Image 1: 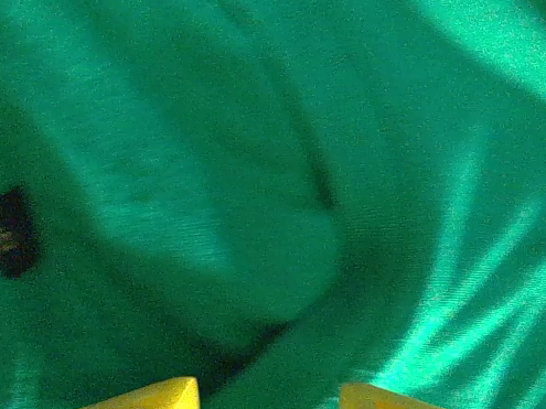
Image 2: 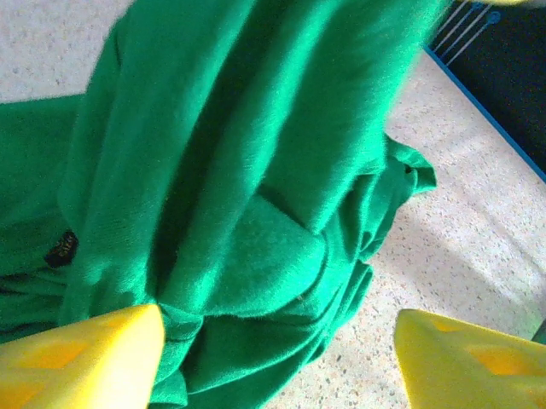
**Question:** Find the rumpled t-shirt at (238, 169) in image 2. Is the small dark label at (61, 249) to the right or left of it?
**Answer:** Left

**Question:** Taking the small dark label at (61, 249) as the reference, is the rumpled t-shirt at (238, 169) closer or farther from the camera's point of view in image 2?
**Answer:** Closer

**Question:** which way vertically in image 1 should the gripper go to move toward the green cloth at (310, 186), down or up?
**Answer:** Up

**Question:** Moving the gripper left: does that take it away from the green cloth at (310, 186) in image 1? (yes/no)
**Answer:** Yes

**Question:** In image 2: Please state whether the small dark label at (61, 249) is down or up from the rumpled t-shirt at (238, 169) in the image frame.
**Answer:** Down

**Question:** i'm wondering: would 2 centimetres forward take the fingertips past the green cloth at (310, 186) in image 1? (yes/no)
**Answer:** No

